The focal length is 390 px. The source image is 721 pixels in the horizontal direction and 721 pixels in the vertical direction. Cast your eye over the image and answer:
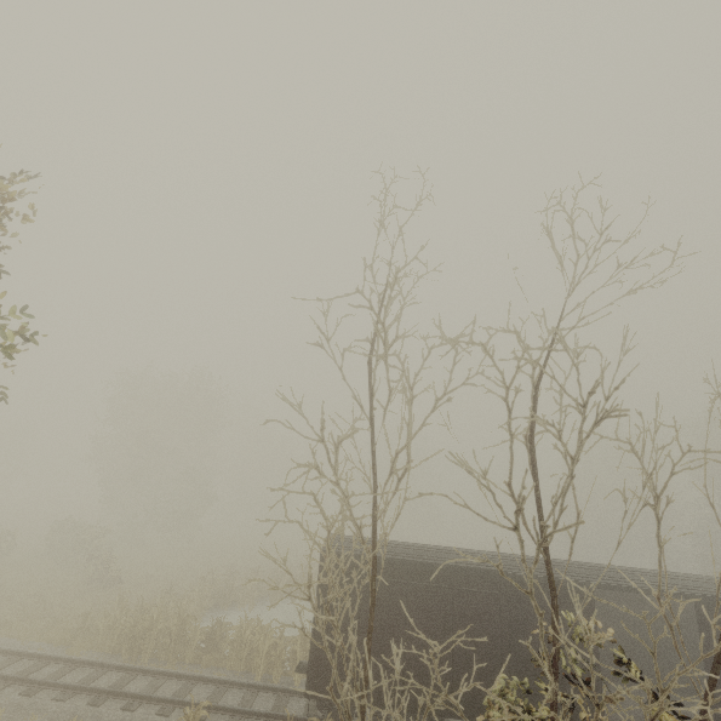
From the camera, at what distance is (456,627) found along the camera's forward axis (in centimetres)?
1110

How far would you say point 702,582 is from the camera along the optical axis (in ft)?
39.9

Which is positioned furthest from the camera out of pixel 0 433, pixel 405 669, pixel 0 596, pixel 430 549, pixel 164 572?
pixel 0 433

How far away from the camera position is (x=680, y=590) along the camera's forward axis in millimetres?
11256

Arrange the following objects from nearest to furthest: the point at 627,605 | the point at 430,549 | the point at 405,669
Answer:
the point at 405,669
the point at 430,549
the point at 627,605

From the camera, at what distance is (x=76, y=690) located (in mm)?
11609

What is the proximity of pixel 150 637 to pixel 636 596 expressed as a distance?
58.8ft

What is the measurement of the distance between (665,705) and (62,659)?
17.5 m

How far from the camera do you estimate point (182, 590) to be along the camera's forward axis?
22766 millimetres

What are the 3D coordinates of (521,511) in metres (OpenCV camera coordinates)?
(1.78, 1.68, 4.35)

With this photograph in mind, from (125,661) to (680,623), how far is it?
19814 mm

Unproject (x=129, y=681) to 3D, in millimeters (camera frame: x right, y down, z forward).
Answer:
(-7492, 10390, 12485)

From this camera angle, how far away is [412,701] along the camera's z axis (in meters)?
10.6

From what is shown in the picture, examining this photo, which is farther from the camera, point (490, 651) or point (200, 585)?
point (200, 585)

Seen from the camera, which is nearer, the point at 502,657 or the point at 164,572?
the point at 502,657

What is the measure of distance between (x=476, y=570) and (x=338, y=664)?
4.68m

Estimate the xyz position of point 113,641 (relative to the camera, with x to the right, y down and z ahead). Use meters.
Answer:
(-9.43, 10.73, 14.69)

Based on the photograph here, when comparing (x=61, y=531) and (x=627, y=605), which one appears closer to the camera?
(x=627, y=605)
